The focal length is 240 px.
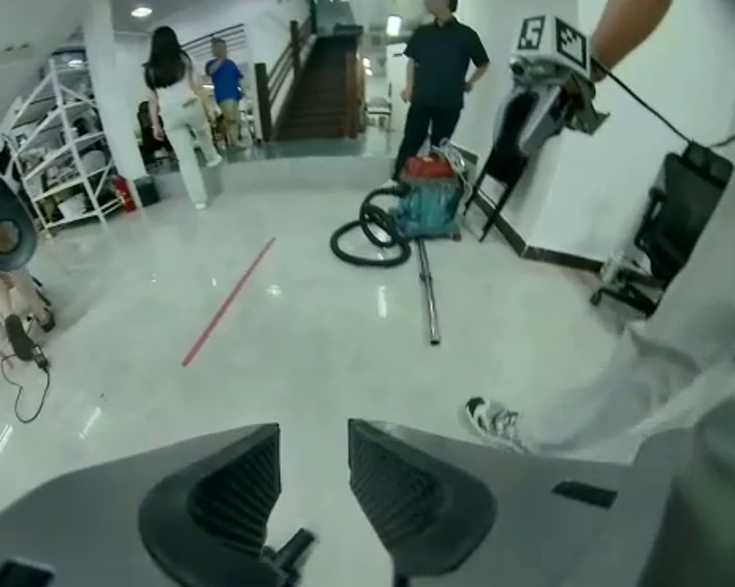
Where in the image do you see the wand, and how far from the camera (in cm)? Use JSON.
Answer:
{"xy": [428, 291], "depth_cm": 100.4}

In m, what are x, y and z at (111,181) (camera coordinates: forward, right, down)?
(1.736, -2.959, -1.451)

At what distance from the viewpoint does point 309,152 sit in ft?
7.264

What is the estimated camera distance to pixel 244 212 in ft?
5.446

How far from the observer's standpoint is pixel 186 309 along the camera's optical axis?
82.3 cm

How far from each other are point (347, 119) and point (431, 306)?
360.4 centimetres

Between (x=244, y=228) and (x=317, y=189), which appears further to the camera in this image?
(x=317, y=189)

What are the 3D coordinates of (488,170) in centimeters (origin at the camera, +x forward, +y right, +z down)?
(151.4, 84.3, -83.1)

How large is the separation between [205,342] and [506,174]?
5.835ft

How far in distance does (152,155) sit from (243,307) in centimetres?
443.5

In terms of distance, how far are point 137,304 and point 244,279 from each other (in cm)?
56.6

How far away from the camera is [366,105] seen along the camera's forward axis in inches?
174.12

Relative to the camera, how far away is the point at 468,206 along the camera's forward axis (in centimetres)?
177.3

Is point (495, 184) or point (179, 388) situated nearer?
point (179, 388)

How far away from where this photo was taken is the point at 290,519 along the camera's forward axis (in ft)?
1.233

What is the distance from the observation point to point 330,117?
3531 mm

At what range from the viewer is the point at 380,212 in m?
1.115

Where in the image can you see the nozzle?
[290, 570]

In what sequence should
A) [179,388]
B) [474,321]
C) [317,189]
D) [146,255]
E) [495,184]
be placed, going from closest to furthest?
[179,388], [474,321], [146,255], [495,184], [317,189]
